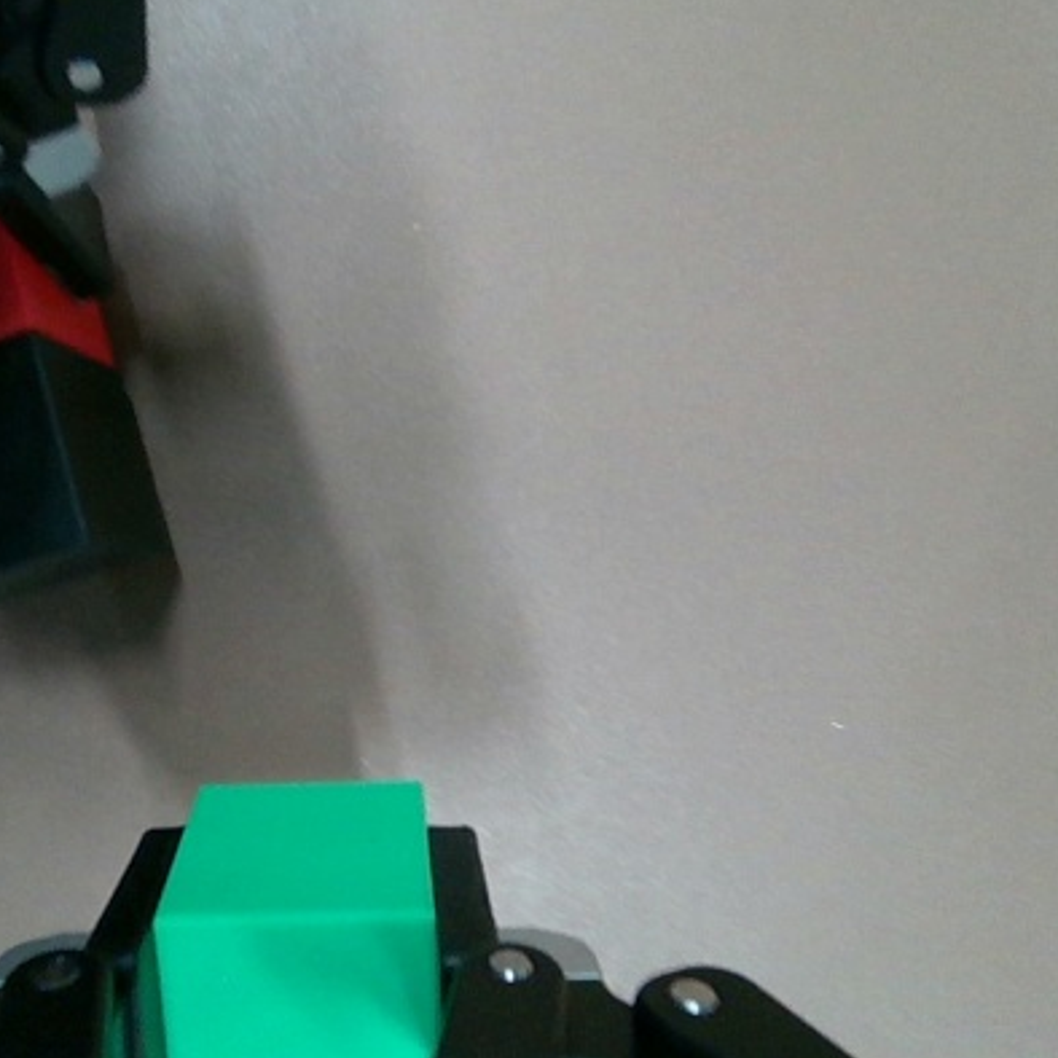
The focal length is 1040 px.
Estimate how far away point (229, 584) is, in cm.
20.4
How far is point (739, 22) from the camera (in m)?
0.210
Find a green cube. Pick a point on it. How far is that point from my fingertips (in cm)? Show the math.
Where the fingertips would meet: pixel (308, 881), depth ≈ 16.4 cm
Green cube: pixel (296, 922), depth ≈ 12.2 cm
Forward = object depth - fingertip depth = 12.2 - 16.4 = -4.2 cm
Right of the fingertips ≈ 0.1 cm
Down from the fingertips ≈ -1.0 cm
Total distance = sqrt(forward^2 + right^2 + down^2) = sqrt((-4.2)^2 + 0.1^2 + (-1.0)^2) = 4.3 cm
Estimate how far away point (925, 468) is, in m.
0.211
